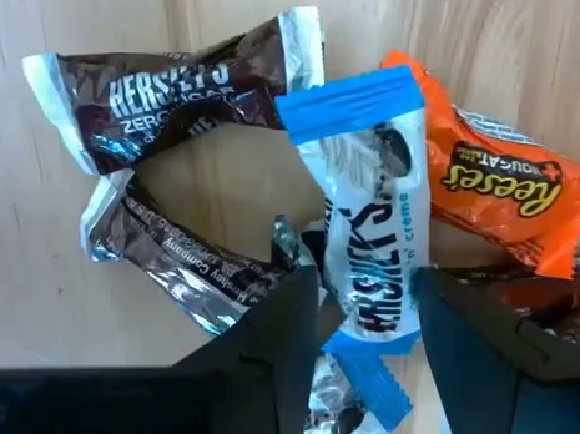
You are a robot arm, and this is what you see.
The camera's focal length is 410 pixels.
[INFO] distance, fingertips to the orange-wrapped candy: 4.6 centimetres
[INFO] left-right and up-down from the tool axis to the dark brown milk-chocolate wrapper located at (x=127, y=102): left 6.2 centimetres, then up 4.7 centimetres
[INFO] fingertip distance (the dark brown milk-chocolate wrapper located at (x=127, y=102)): 7.8 centimetres
